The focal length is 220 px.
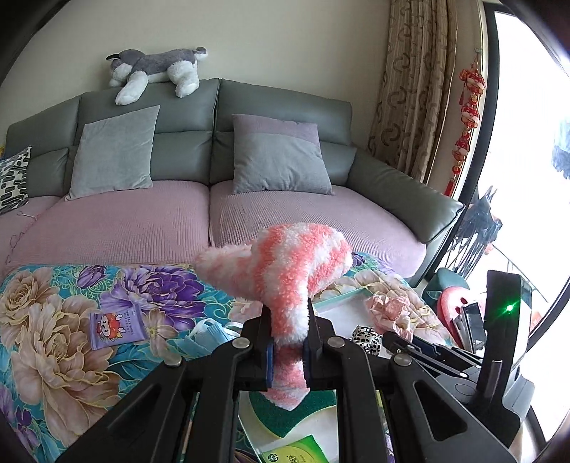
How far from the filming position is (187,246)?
49.3cm

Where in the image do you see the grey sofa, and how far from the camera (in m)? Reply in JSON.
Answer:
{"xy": [278, 107], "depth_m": 0.931}

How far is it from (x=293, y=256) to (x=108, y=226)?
23.82 inches

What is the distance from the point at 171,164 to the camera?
0.80 metres

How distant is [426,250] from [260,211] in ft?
2.31

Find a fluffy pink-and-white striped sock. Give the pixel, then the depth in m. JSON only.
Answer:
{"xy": [281, 264], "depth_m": 0.097}

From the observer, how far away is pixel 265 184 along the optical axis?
2.572ft

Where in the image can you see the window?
[527, 149]

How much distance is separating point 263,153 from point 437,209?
750 millimetres

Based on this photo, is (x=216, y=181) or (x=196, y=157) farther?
(x=216, y=181)

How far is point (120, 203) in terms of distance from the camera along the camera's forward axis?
0.56 meters

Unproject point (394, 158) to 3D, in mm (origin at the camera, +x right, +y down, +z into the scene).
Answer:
(784, -620, 1331)

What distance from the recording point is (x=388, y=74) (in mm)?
1111

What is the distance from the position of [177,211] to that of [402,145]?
1258 mm

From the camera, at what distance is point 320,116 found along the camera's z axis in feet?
3.38

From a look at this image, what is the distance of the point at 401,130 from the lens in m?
1.21

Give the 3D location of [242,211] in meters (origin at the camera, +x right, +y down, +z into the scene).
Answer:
(-0.128, -0.102, 0.655)

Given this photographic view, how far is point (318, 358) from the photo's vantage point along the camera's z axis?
0.232 ft

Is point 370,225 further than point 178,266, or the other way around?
point 370,225

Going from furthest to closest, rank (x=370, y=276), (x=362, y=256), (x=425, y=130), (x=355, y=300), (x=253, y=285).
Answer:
1. (x=425, y=130)
2. (x=362, y=256)
3. (x=370, y=276)
4. (x=355, y=300)
5. (x=253, y=285)
